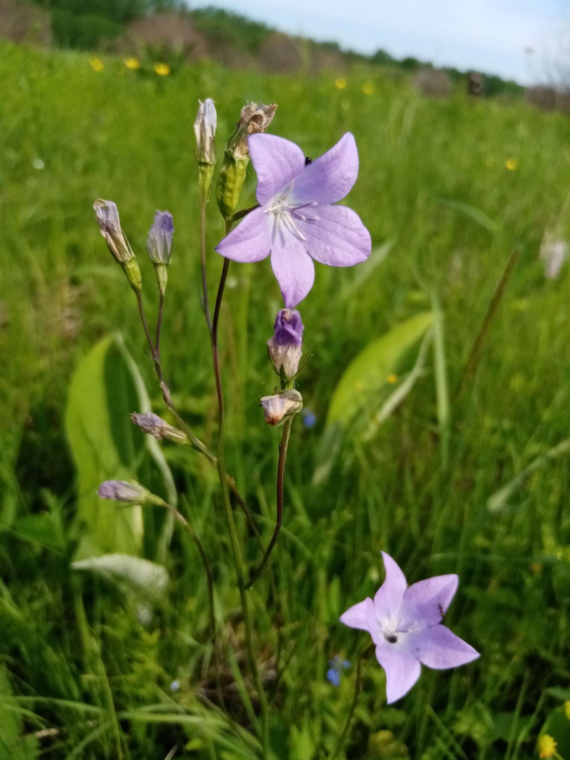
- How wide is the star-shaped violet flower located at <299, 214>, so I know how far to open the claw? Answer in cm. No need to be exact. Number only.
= 4
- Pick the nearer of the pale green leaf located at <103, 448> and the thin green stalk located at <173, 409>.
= thin green stalk
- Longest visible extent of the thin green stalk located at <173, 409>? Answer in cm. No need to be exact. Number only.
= 6
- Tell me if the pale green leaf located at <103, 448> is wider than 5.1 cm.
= no
